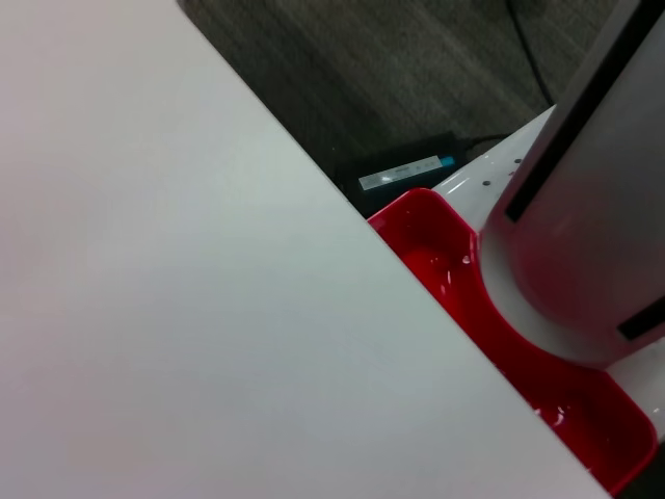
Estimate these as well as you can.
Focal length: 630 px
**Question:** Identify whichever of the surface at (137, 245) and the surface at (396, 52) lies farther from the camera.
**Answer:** the surface at (396, 52)

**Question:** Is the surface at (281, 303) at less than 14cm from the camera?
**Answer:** no

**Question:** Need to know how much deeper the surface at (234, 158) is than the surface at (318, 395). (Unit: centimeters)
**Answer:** roughly 3.4cm

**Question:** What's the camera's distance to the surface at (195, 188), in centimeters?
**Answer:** roughly 23.7cm

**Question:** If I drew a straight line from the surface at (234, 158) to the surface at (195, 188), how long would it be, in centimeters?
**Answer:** roughly 1.9cm

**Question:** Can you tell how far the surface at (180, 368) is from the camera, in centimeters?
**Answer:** roughly 21.1cm

